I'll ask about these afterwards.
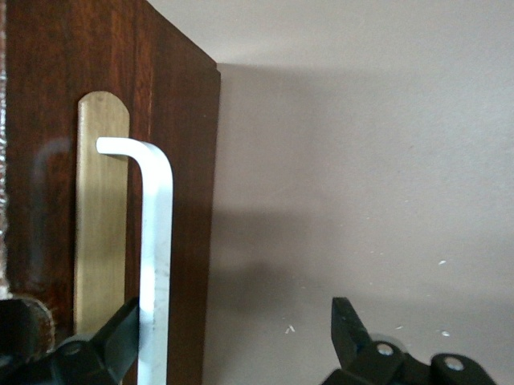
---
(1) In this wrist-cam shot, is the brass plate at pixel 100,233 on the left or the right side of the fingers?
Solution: left
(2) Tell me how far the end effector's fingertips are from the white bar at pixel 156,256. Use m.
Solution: approximately 0.056 m
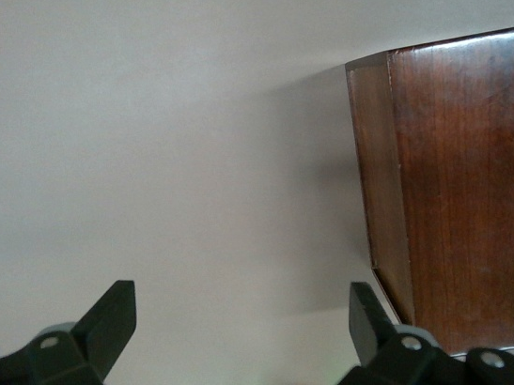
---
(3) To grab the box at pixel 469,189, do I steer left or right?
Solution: right
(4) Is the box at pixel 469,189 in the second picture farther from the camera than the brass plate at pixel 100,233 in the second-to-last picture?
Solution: yep
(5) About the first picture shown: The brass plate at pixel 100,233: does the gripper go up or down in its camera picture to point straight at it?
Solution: up
